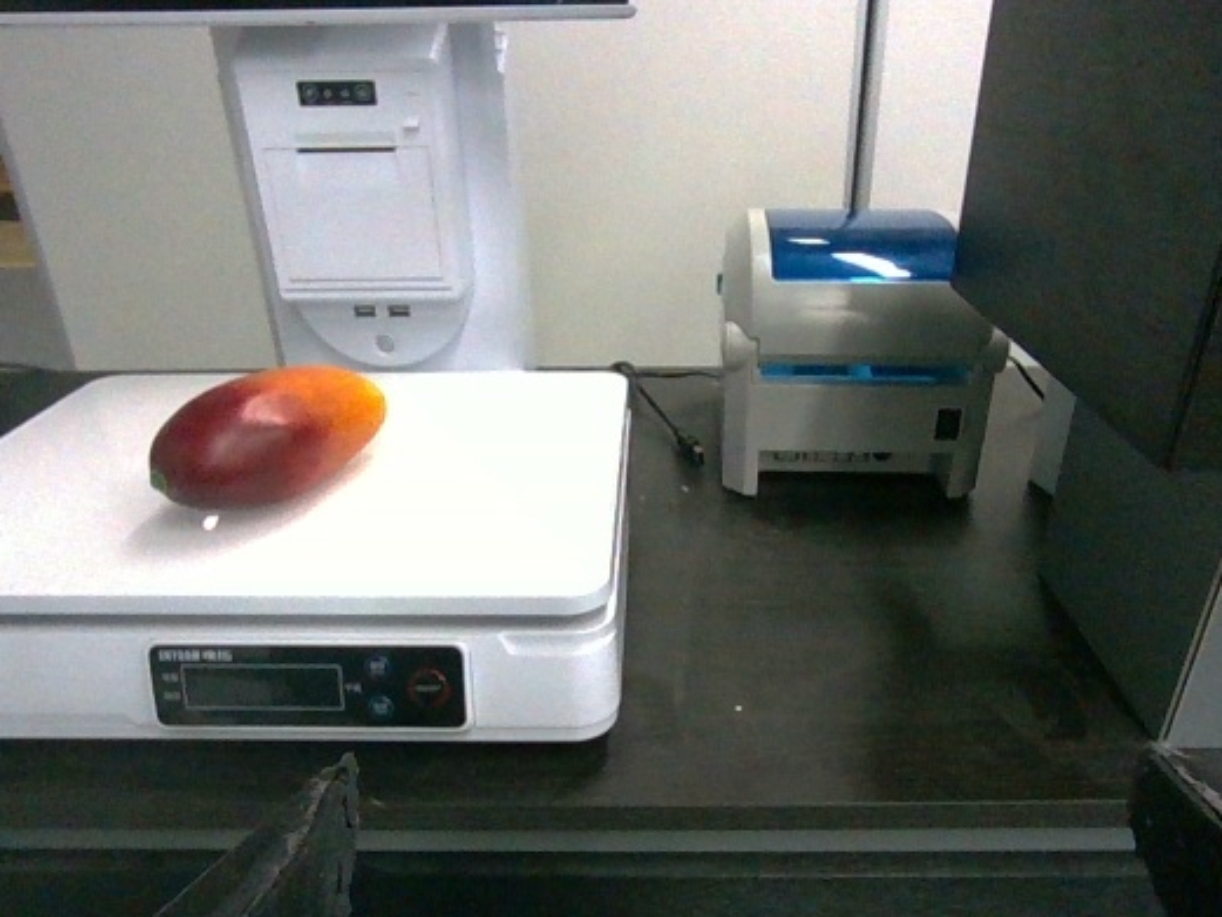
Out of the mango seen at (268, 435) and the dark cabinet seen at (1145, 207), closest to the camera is the dark cabinet.
